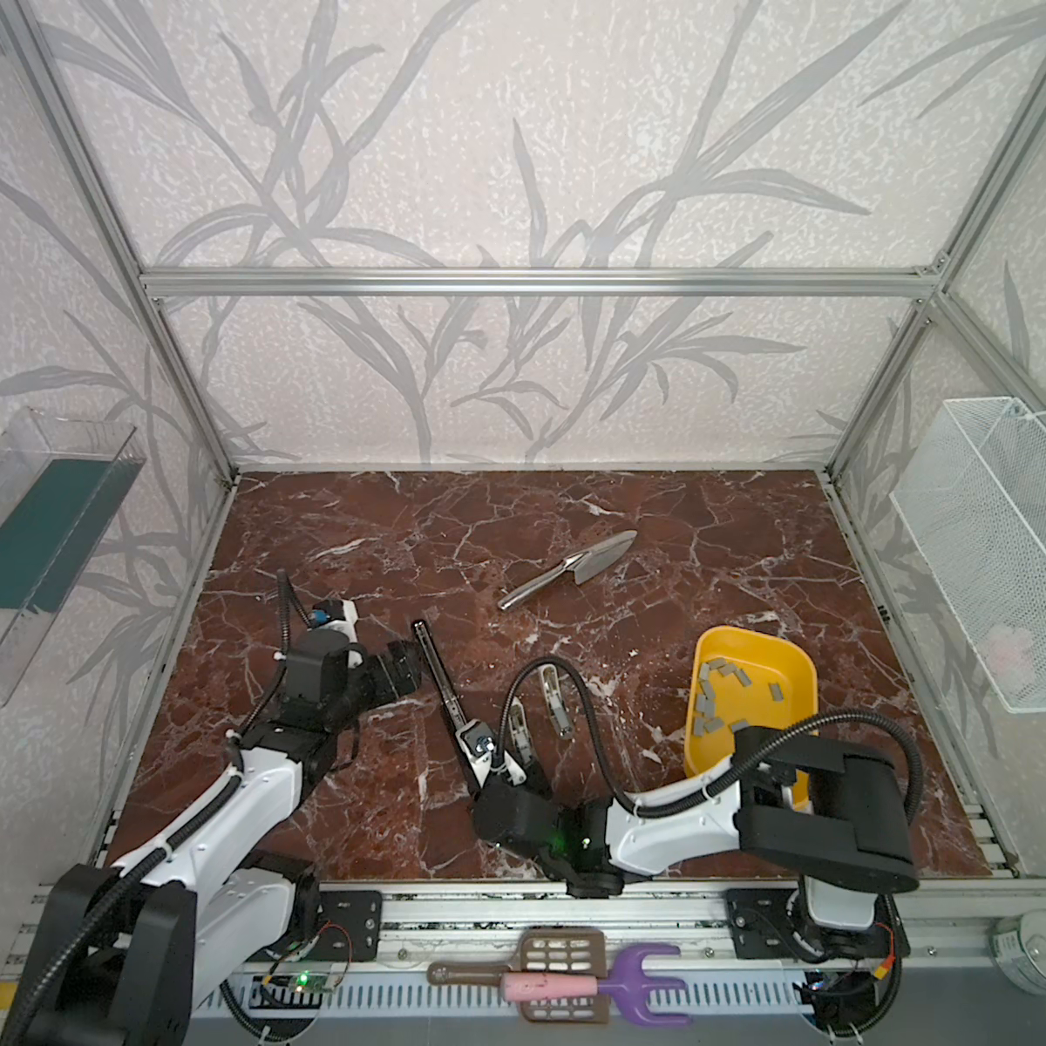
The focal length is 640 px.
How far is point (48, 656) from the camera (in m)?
0.81
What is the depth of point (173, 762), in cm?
88.3
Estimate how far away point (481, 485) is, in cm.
121.8
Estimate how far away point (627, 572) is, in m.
1.09
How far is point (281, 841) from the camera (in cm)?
82.1
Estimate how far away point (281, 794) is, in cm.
58.4
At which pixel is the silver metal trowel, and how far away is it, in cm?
(586, 563), 108.1 cm
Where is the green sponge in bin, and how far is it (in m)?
(48, 548), 0.642 m
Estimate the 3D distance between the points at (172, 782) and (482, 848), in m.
0.43
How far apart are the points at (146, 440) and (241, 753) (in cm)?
64.2
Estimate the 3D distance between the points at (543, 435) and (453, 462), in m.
0.19
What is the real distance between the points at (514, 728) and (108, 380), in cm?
76.3
